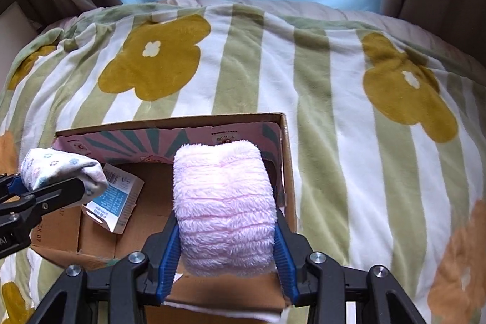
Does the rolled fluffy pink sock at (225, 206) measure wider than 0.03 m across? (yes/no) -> yes
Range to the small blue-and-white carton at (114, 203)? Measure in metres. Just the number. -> 0.270
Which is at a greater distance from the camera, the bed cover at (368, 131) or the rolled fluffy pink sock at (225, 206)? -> bed cover
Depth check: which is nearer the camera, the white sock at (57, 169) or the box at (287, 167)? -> white sock
